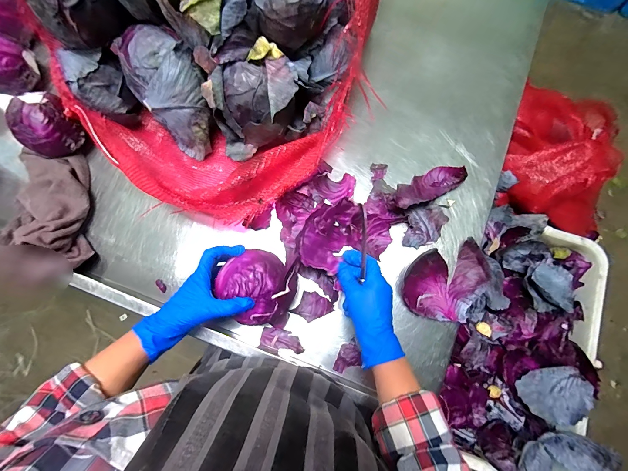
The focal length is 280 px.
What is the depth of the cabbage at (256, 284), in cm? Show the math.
Edges: (212, 287), (296, 287)
True span ≈ 12.8 cm
Apparent span = 296 - 212 = 84 px
Distance from the camera = focal length · true span / apparent span = 280 · 12.8 / 84 = 42.7 cm
